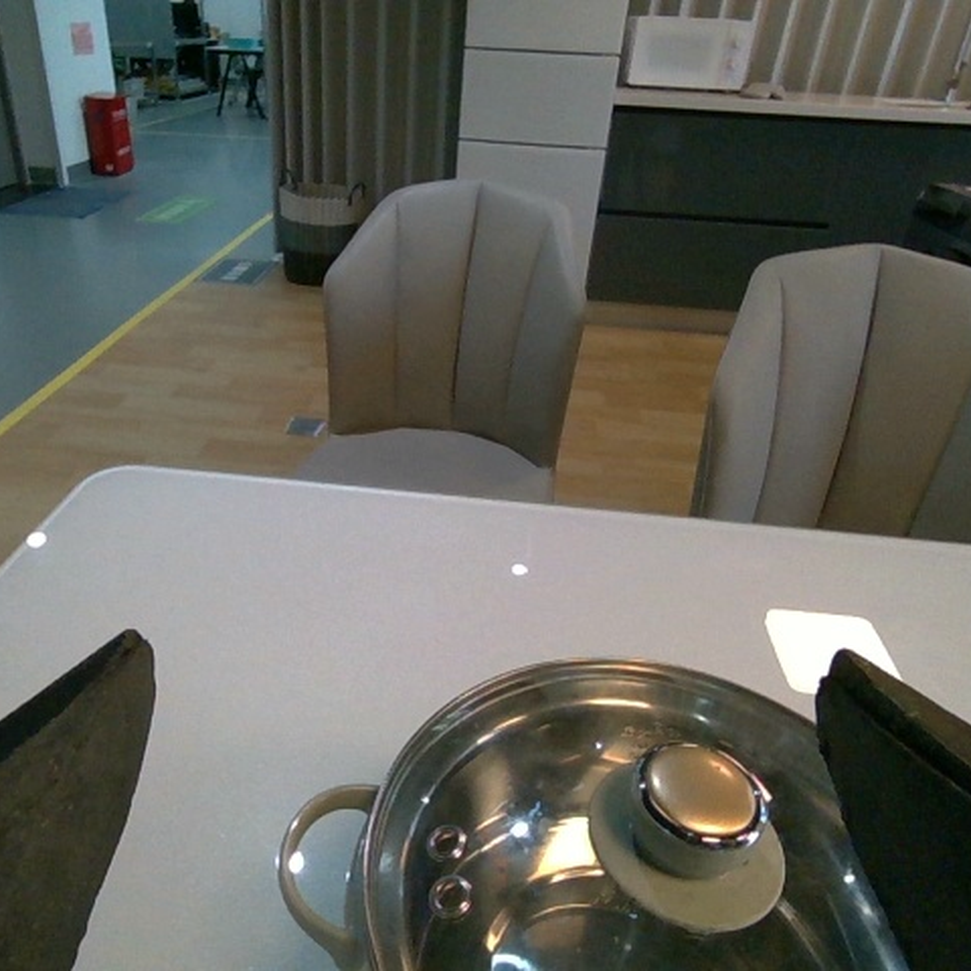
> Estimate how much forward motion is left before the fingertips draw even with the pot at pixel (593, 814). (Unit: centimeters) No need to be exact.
Close to 12 centimeters.
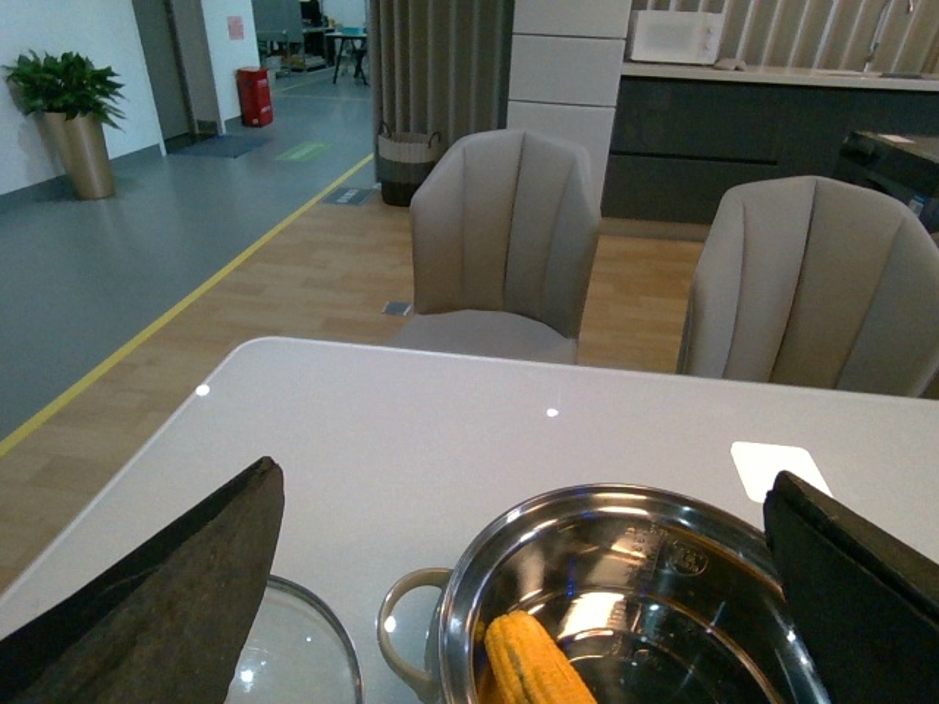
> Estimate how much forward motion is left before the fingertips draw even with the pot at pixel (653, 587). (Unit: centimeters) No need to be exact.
Close to 19 centimeters.
